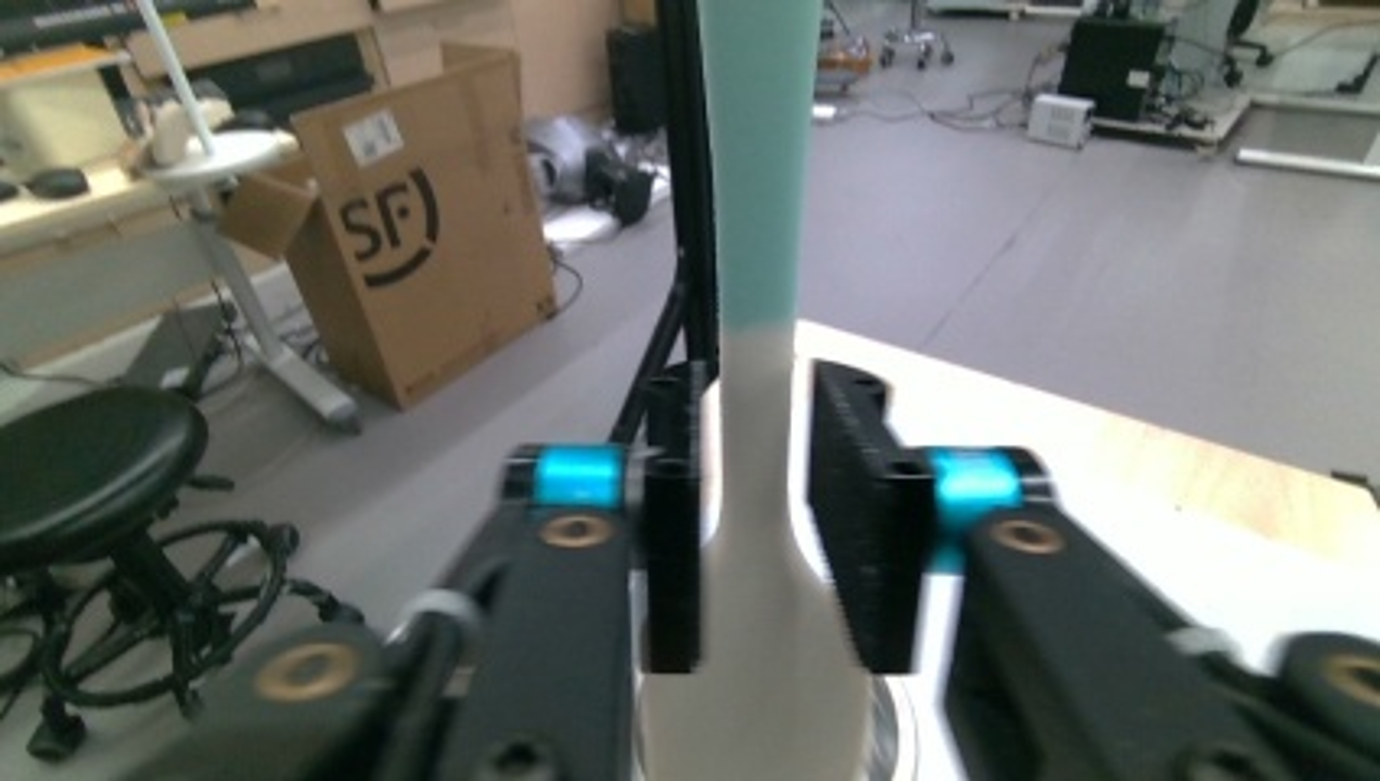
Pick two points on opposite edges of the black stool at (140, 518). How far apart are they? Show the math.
Real size ~ 42.8 cm
Edge pixels: (98, 393), (194, 680)
Size in the image = sqrt((194 - 98)**2 + (680 - 393)**2) = 303 px
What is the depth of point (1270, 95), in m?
2.959
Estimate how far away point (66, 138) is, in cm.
116.3
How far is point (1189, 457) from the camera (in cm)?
49.7
